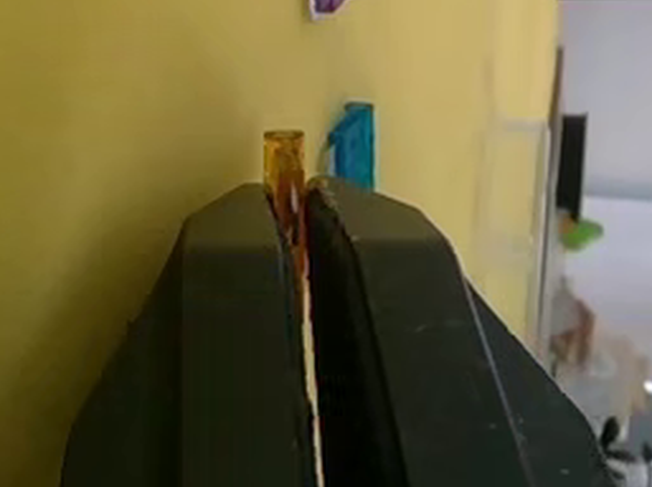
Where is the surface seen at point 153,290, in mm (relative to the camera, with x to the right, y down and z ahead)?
(-15, 4, 85)

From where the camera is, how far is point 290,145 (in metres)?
0.110

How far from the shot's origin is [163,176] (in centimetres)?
9.3

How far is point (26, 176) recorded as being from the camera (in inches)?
2.84

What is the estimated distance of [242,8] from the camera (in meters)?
0.110

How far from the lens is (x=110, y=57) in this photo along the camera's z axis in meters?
0.082

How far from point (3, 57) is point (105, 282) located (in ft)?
0.077

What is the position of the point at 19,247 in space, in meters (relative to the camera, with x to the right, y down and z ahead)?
(-0.023, 0.000, 0.072)

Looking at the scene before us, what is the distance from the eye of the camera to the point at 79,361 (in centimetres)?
8.1

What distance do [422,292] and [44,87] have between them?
0.032m

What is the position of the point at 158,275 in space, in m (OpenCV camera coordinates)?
(-0.016, 0.003, 0.093)

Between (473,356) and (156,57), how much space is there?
0.041 metres

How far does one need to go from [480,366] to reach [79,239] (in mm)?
33

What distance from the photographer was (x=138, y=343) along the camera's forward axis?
0.255 ft

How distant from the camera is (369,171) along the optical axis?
6.35 inches

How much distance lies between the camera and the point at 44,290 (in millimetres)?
75
